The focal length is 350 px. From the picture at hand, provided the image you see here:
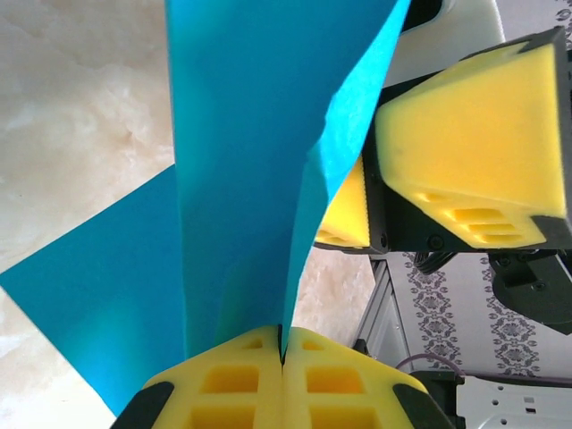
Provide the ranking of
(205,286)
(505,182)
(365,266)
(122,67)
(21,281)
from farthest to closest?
(365,266) > (122,67) > (21,281) > (205,286) > (505,182)

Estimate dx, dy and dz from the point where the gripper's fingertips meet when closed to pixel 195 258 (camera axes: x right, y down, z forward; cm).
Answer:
(-2.9, -2.1, 2.3)

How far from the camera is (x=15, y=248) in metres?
0.174

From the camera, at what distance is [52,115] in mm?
197

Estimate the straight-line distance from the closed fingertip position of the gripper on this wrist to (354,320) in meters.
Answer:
0.474

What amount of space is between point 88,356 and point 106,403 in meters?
0.033

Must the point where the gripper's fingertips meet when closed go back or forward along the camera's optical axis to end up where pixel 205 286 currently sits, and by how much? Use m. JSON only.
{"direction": "forward", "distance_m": 0.023}

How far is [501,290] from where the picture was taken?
20.9 cm

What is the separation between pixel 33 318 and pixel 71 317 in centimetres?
1.7

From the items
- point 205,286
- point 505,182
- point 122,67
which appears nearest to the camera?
point 505,182

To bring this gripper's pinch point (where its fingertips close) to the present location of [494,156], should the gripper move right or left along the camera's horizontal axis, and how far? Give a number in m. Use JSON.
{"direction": "right", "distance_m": 0.043}

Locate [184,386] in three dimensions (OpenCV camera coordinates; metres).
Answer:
(-0.017, 0.030, 0.062)

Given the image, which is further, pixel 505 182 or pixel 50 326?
pixel 50 326

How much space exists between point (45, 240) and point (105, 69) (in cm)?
11.8

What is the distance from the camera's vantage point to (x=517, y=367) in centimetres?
66.8

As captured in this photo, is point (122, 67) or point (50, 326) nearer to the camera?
point (50, 326)

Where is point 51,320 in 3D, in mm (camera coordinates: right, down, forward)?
(-120, 54, 183)

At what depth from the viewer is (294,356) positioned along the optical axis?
0.073m

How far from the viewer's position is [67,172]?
0.201m

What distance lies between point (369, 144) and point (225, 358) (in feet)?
0.329

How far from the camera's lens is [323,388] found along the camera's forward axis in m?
0.071

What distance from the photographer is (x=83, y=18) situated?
0.722 feet

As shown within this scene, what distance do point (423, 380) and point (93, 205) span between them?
1.314ft

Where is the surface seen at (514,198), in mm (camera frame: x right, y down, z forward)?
(47, -4, 69)

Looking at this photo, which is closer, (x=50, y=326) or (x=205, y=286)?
(x=205, y=286)

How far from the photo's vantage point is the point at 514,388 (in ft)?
1.173
